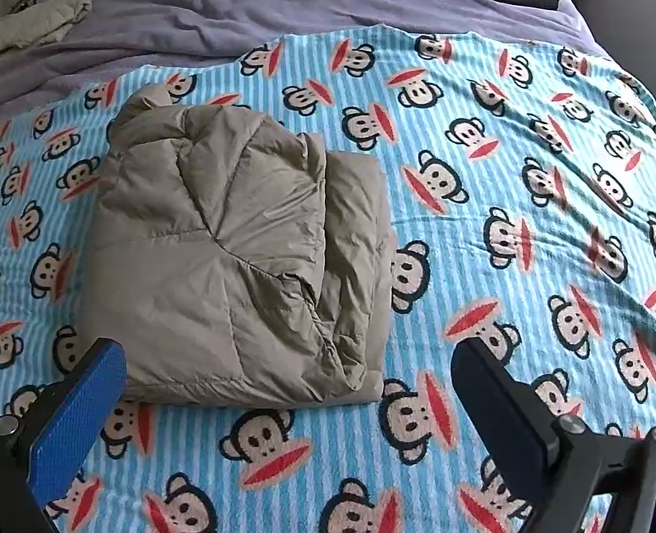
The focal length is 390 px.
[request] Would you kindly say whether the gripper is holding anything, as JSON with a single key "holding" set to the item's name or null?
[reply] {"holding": null}
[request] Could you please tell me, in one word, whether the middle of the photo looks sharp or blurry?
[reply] Sharp
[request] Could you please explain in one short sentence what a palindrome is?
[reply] A palindrome is a word or phrase that reads the same forwards and backwards.
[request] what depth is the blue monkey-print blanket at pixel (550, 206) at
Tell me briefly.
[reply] Depth: 0.447m.
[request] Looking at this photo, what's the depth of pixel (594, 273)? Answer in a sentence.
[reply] Pixel (594, 273) sits about 0.404m away.
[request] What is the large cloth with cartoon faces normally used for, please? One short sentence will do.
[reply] It is normally used to cover a bed or keep someone warm.
